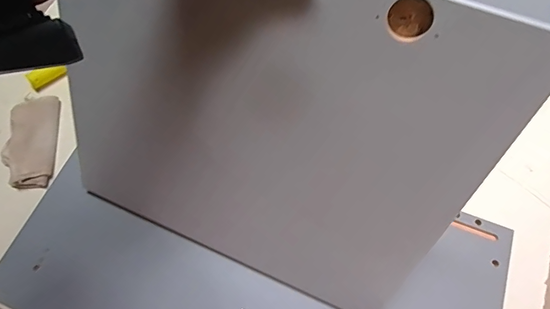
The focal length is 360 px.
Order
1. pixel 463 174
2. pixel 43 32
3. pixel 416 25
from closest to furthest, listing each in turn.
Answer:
1. pixel 43 32
2. pixel 416 25
3. pixel 463 174

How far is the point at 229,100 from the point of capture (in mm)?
456

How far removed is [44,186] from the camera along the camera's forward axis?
585 millimetres

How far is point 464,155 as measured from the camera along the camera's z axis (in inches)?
13.88

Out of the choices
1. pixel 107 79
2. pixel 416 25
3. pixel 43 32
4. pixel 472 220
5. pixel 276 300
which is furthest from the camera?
pixel 472 220

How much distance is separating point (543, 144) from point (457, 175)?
14.97 inches

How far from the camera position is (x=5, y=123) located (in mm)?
633

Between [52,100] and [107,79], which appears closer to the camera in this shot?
[107,79]

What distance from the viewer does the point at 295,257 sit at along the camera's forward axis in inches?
20.28

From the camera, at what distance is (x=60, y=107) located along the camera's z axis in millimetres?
648

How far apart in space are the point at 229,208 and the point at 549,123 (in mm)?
562

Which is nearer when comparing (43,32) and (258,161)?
(43,32)

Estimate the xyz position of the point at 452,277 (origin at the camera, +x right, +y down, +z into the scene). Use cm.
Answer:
(25.8, 17.9, 53.0)

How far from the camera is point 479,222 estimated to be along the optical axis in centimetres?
55.1

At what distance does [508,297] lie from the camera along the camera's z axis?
0.517 m

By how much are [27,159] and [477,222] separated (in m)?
0.717

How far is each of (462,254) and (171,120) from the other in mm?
461

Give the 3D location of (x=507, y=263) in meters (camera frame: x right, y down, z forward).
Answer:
(0.335, 0.158, 0.528)

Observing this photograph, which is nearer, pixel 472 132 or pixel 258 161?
pixel 472 132

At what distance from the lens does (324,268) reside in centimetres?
50.3

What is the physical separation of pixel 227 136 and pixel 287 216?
0.469ft

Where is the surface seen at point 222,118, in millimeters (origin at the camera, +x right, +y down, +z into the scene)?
(-70, -48, 477)

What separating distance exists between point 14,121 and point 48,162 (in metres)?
0.112
